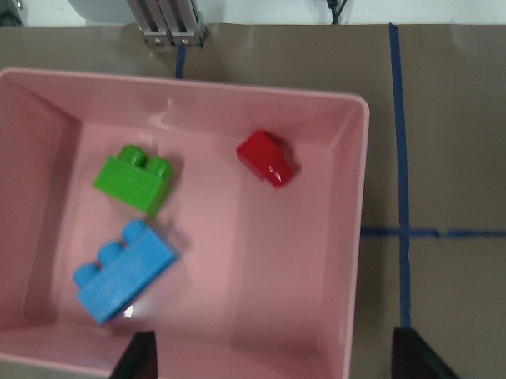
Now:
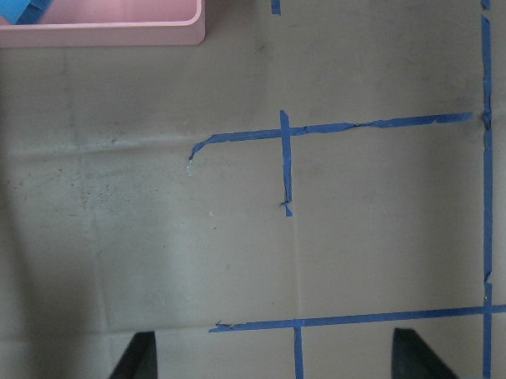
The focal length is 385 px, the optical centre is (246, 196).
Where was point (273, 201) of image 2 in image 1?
out of view
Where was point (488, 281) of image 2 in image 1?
out of view
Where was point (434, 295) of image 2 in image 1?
out of view
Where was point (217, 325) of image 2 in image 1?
out of view
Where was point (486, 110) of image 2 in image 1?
out of view
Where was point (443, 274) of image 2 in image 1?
out of view
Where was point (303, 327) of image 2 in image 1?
out of view
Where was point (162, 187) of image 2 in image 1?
out of view
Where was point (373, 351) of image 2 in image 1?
out of view
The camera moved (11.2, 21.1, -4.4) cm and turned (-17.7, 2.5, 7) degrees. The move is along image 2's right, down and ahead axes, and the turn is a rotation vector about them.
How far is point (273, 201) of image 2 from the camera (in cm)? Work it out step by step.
Match in image 1: out of view, so can't triangulate
Depth by eye ≈ 47.5 cm
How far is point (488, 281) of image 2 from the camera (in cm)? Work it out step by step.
Match in image 1: out of view, so can't triangulate
Depth by eye ≈ 48.2 cm
